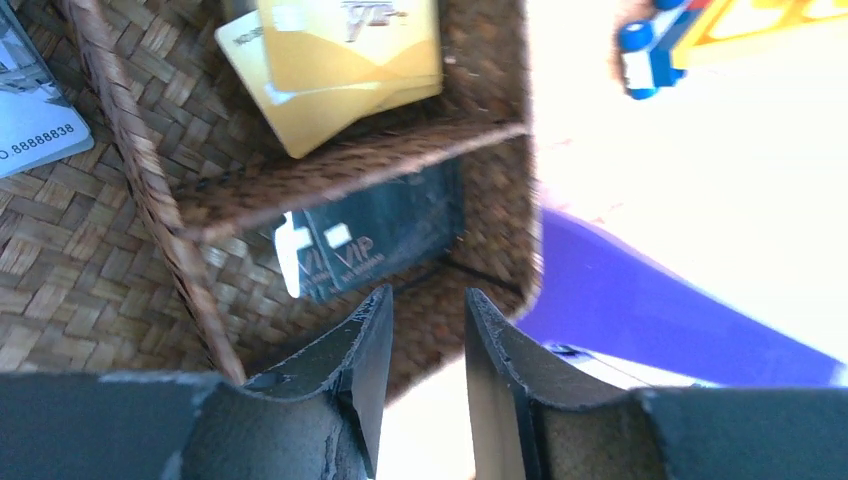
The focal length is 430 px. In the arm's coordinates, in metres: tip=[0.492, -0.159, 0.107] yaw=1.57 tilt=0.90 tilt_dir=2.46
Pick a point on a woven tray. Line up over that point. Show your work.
Woven tray: pixel (216, 179)
Where the gripper would land: (329, 250)
Offset right in the image: about -0.043 m
Offset up in the image: about 0.035 m
Image right, in the arm's axes = (cos(yaw), sin(yaw)) = (cos(1.57), sin(1.57)) = (0.001, 1.000)
Image up, in the arm's axes = (-sin(yaw), cos(yaw)) = (-1.000, 0.001)
Move = offset right * image right + offset up * image up = -0.043 * (0.001, 1.000) + 0.035 * (-1.000, 0.001) = (-0.035, -0.043) m
Goal = tip + move = (0.492, -0.159) + (-0.035, -0.043) = (0.457, -0.202) m
Length of the move = sqrt((-0.035)^2 + (-0.043)^2) = 0.055 m
Lined up before the move (within 0.02 m)? 0.055 >= 0.02, so no
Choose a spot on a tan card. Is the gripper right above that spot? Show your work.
Tan card: pixel (340, 42)
Where the gripper would land: (329, 250)
Offset right in the image: about 0.004 m
Offset up in the image: about 0.092 m
Image right, in the arm's axes = (cos(yaw), sin(yaw)) = (cos(1.57), sin(1.57)) = (0.001, 1.000)
Image up, in the arm's axes = (-sin(yaw), cos(yaw)) = (-1.000, 0.001)
Move = offset right * image right + offset up * image up = 0.004 * (0.001, 1.000) + 0.092 * (-1.000, 0.001) = (-0.092, 0.004) m
Goal = tip + move = (0.492, -0.159) + (-0.092, 0.004) = (0.400, -0.155) m
Length of the move = sqrt((-0.092)^2 + 0.004^2) = 0.092 m
Lined up (within 0.02 m)? 0.092 >= 0.02, so no
